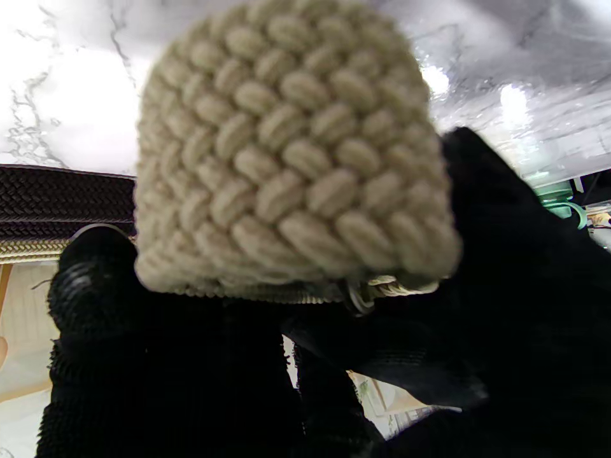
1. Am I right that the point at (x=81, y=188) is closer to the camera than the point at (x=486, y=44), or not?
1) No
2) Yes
1)
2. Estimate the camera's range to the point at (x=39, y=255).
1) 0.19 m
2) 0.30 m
2)
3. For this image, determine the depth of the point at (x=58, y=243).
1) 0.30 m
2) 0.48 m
1)
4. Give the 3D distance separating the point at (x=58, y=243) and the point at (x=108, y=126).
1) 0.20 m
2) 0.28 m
1)
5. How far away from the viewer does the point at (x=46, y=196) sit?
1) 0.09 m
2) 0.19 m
2)
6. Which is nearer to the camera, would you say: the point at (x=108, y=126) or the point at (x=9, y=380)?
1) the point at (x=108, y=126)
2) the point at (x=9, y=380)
1)
